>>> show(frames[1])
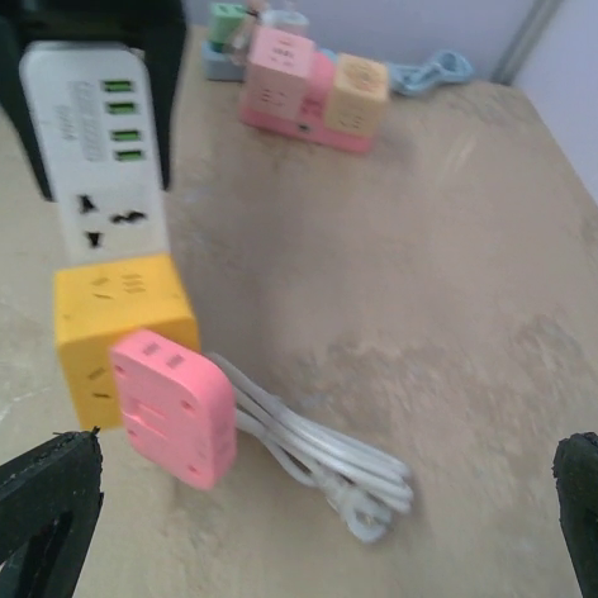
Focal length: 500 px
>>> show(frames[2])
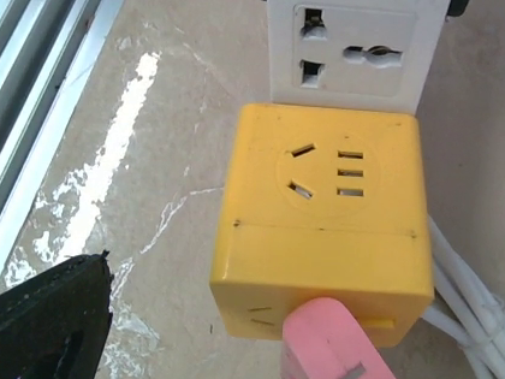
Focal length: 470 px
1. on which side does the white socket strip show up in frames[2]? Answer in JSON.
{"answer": "right"}
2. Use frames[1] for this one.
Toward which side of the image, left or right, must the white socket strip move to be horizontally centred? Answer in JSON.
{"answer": "right"}
